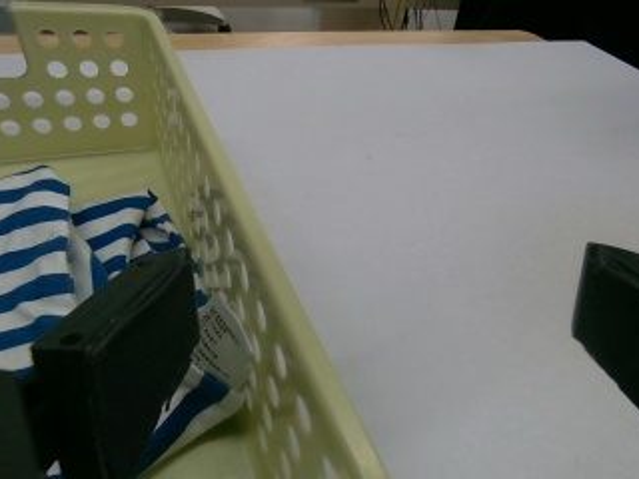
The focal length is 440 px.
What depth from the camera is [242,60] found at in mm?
400

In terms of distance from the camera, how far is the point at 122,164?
26.7cm

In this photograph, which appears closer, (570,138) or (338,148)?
(338,148)

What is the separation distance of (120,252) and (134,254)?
0.01 m

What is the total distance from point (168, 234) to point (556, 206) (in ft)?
0.84

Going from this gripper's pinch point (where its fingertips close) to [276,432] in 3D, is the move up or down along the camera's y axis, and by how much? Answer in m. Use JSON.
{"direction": "down", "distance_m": 0.049}

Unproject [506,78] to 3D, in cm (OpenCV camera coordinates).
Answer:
(20.2, -17.4, 45.7)

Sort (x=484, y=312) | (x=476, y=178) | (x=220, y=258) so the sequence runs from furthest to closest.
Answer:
(x=476, y=178) → (x=484, y=312) → (x=220, y=258)

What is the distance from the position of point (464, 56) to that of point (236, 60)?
263 mm

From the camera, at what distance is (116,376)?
6.5 centimetres

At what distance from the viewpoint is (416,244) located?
25.1 cm

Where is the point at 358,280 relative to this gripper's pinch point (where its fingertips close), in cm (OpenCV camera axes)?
(0.6, 1.4, 11.4)

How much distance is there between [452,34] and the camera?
23.80 inches

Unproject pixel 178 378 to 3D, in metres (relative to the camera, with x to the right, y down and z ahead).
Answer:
(-0.027, 0.027, 0.085)

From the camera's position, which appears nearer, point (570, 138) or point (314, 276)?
point (314, 276)

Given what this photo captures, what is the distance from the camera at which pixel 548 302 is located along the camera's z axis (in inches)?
9.09

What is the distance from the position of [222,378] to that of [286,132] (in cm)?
21.3

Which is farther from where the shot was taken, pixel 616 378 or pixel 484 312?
pixel 484 312

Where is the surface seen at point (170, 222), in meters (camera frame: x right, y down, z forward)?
(-0.075, -0.009, 0.223)

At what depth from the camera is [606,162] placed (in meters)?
0.35

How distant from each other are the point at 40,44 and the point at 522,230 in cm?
29.2

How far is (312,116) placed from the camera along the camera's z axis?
344mm

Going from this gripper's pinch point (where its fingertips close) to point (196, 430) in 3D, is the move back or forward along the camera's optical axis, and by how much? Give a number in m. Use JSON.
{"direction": "forward", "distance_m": 0.042}

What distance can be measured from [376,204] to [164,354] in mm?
210

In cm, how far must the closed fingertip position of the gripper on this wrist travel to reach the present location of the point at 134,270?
5.8

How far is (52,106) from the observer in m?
0.24

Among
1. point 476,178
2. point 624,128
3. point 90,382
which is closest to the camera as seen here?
point 90,382
